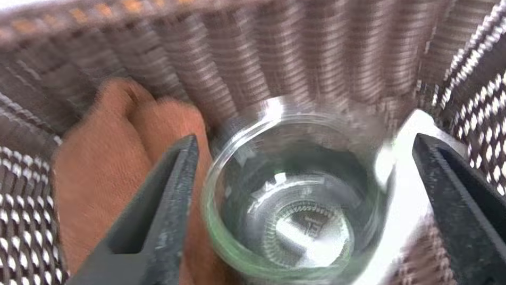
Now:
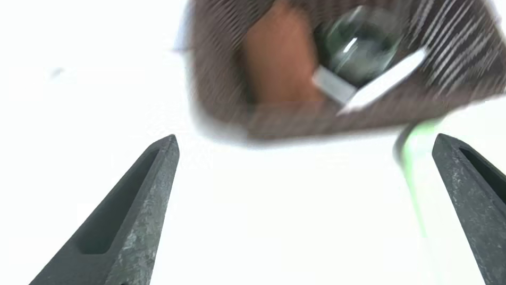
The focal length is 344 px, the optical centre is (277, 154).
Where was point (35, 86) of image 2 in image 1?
out of view
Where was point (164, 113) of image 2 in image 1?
out of view
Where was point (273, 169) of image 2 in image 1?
out of view
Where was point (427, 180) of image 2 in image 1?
out of view
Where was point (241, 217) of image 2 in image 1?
out of view
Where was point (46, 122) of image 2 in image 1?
out of view
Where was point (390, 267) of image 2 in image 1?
out of view
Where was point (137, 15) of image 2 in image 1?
out of view
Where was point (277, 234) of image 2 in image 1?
out of view
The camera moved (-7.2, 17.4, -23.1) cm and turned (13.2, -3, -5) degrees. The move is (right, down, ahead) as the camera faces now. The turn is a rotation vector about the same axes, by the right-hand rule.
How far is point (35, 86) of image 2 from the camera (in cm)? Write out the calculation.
Match in image 1: out of view, so can't triangulate
Depth by eye ≈ 43.8 cm
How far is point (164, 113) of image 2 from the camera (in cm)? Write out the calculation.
Match in image 1: out of view, so can't triangulate
Depth by eye ≈ 42.5 cm
